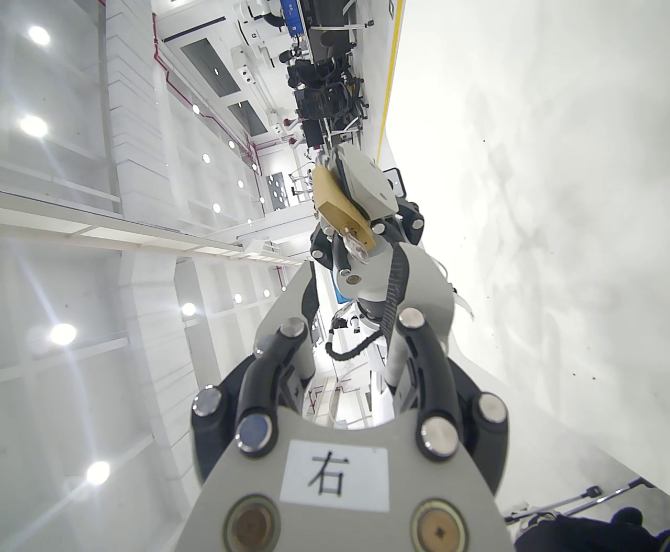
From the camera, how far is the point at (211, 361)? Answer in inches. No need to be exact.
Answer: Roughly 186 in from the viewpoint.
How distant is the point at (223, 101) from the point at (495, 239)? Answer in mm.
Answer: ~7933 mm
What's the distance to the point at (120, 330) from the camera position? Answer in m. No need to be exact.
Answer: Depth: 3.27 m.
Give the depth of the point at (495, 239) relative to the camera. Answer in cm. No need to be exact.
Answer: 34 cm, roughly.
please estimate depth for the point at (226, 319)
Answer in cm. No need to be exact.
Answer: It's 546 cm away.
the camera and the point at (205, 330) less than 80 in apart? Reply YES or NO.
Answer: NO.
